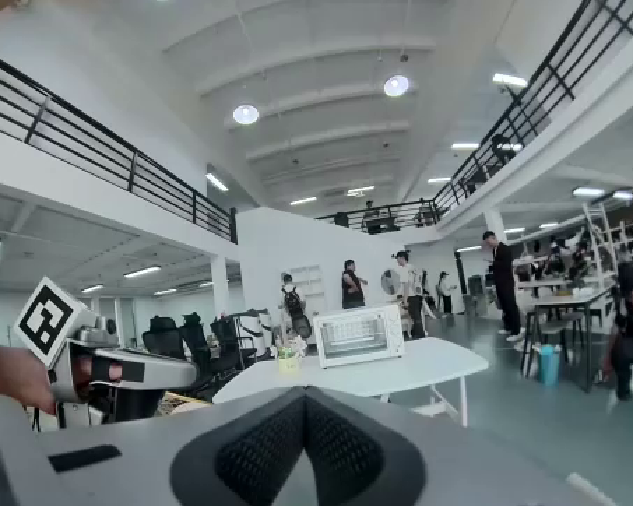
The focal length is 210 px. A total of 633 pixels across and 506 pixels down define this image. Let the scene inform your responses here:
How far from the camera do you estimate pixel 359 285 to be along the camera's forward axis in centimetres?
443.3

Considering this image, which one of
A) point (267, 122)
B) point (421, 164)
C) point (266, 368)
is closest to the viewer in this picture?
point (266, 368)

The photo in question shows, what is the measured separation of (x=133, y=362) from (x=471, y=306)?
8088mm

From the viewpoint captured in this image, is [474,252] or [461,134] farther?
[474,252]

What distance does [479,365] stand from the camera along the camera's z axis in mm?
622

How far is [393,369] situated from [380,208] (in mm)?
6410

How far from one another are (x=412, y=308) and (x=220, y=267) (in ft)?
13.642

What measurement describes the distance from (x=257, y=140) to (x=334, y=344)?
7.013 metres

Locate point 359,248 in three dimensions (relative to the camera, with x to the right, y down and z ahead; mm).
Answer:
(998, -124, 4866)

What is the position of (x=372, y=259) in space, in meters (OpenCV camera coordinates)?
(1.281, 0.127, 4.794)

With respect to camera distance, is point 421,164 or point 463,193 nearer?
point 463,193

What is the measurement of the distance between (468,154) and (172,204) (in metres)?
9.123

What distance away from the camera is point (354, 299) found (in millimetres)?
4333

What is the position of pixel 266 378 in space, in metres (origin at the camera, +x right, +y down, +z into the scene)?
(-0.250, 0.622, 0.919)

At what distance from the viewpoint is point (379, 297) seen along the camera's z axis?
456.6 cm

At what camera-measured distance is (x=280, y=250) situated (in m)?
4.985

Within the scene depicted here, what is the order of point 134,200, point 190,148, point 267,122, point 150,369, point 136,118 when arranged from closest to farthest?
point 150,369 → point 134,200 → point 136,118 → point 190,148 → point 267,122

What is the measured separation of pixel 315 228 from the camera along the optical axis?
5.028m

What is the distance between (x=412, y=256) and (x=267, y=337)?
499.2cm

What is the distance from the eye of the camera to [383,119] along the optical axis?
614.9 cm

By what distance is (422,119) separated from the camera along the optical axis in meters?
5.550

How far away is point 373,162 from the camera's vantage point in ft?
26.604

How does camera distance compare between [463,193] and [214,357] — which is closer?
[214,357]
